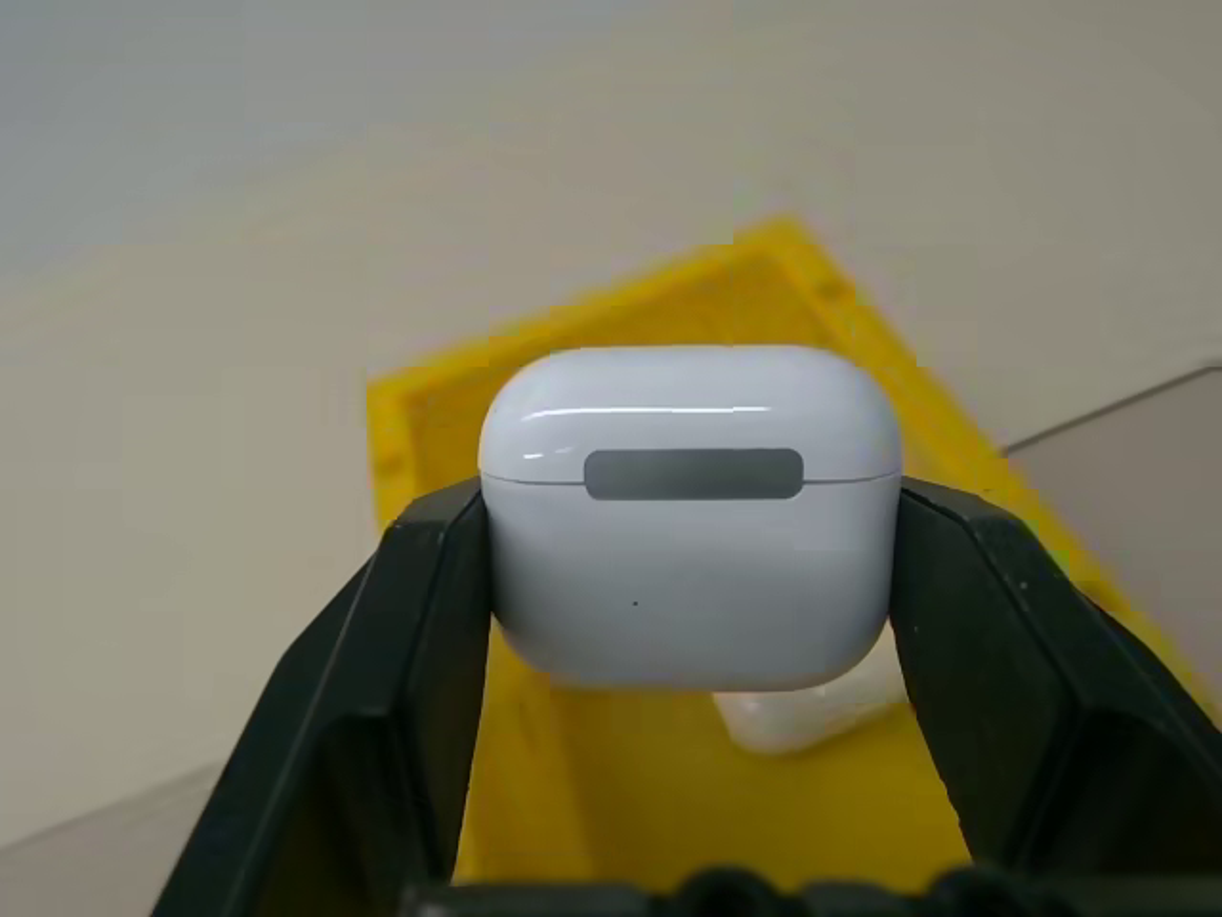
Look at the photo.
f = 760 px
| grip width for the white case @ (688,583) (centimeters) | 4.6 |
